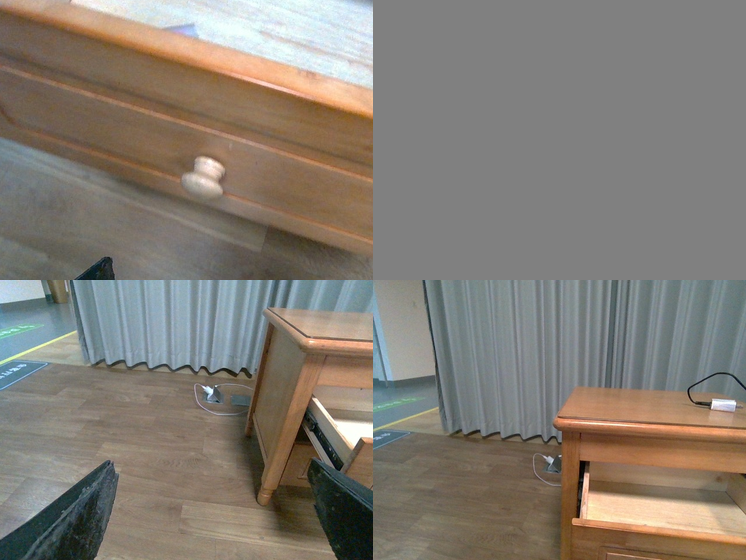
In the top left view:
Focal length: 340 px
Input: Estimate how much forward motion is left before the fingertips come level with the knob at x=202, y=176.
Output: approx. 9.2 cm
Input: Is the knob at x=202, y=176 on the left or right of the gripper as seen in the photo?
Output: left
